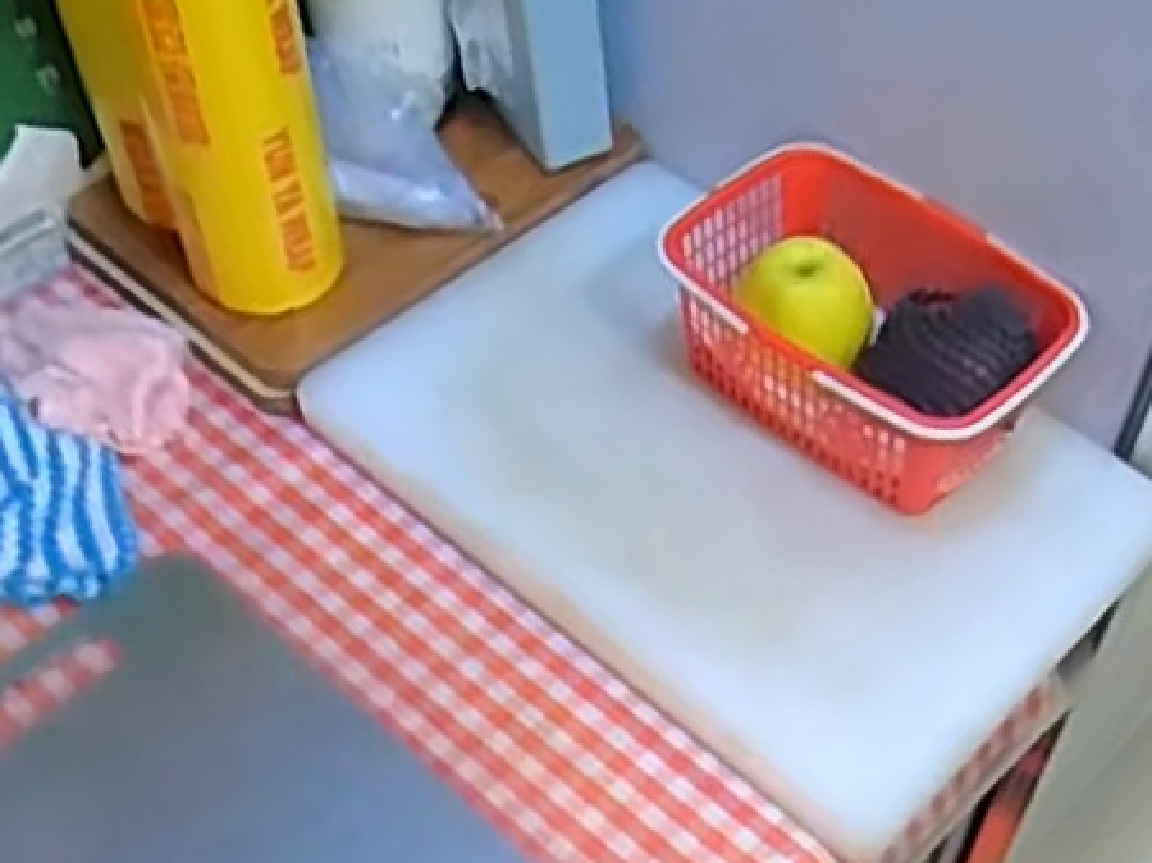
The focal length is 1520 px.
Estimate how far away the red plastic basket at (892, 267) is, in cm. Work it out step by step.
Edges: (687, 206), (1016, 425)
True size ≈ 23.5 cm
Size in pixels = √((1016 − 687)² + (425 − 206)²) = 395 px
Distance from the camera = focal length × true size ÷ size in pixels = 1520 × 23.5 ÷ 395 = 90.4 cm
